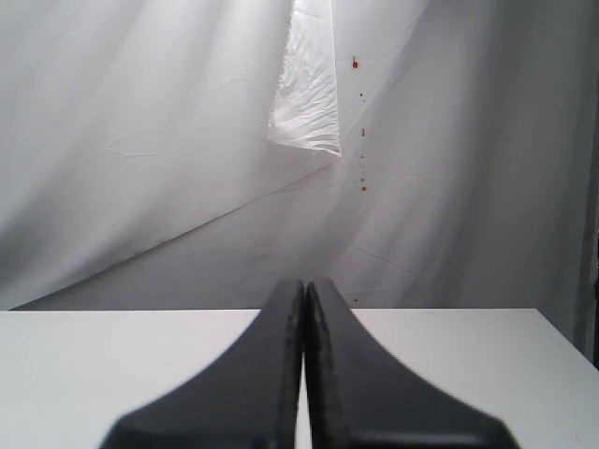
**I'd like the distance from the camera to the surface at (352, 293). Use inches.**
40.1

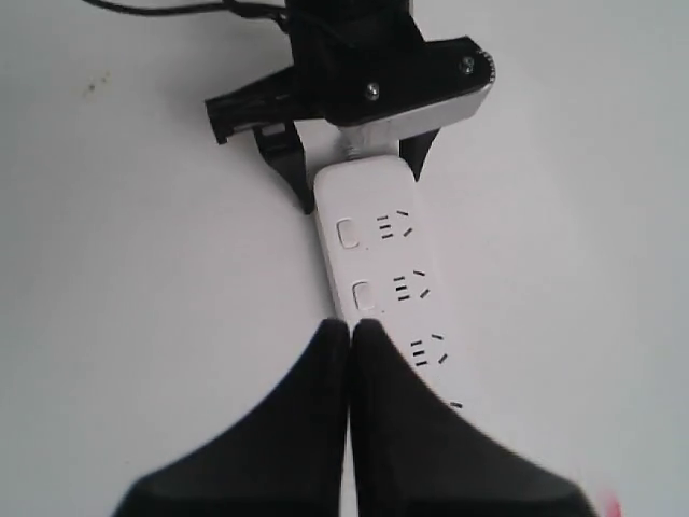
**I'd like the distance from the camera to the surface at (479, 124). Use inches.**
16.1

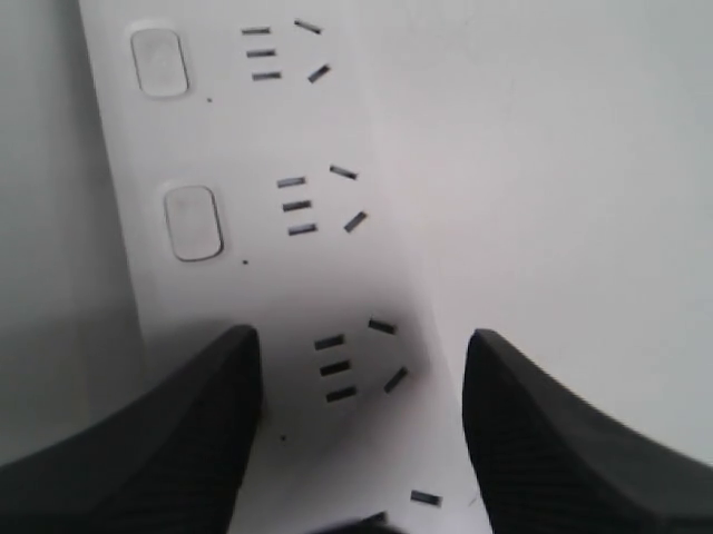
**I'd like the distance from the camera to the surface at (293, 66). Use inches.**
5.5

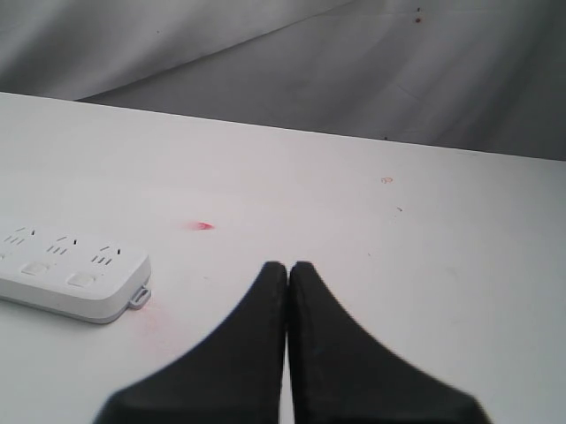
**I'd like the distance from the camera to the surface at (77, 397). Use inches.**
11.3

